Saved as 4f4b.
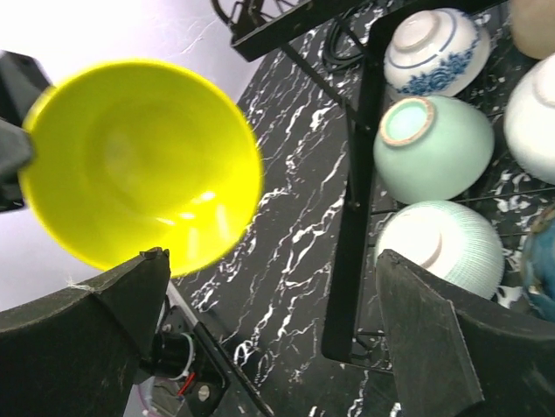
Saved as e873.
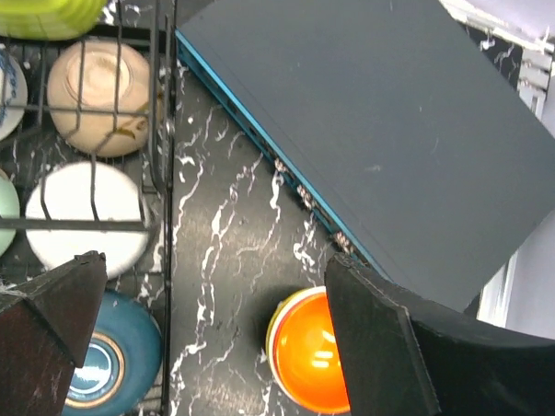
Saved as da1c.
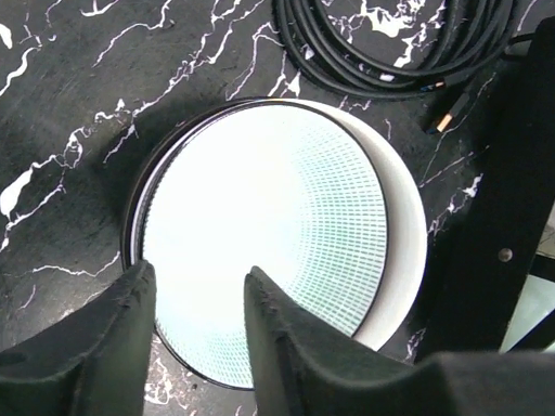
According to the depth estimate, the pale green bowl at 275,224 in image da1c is 19.5 cm from the camera.
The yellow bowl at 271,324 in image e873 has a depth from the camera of 38.8 cm.
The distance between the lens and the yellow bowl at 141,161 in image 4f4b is 22.4 cm.
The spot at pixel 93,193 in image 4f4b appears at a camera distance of 21.2 cm.
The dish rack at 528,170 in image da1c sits 29.1 cm from the camera.
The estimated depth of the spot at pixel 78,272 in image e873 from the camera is 11.8 cm.
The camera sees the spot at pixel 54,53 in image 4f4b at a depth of 60.0 cm.
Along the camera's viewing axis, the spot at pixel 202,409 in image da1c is 28.2 cm out.
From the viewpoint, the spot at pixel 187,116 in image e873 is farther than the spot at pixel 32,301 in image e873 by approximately 36.5 cm.
